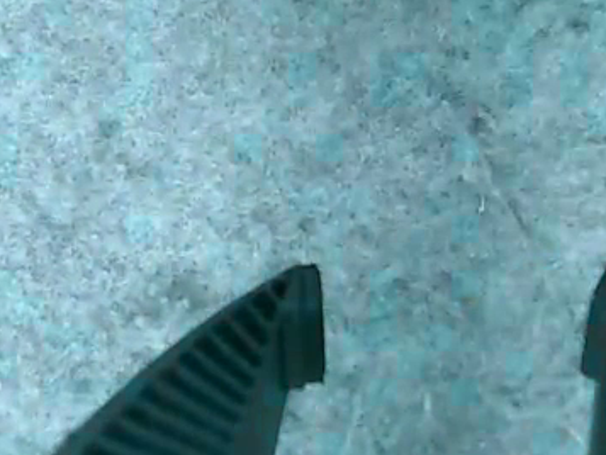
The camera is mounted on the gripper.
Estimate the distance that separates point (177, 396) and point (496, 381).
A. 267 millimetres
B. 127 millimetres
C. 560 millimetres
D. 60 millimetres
B. 127 millimetres
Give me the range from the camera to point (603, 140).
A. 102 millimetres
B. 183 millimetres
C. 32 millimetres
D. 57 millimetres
B. 183 millimetres
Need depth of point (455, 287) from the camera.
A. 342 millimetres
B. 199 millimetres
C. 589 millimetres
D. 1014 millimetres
B. 199 millimetres
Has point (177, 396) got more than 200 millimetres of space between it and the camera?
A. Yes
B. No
B. No
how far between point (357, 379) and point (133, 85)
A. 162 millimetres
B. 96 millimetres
B. 96 millimetres
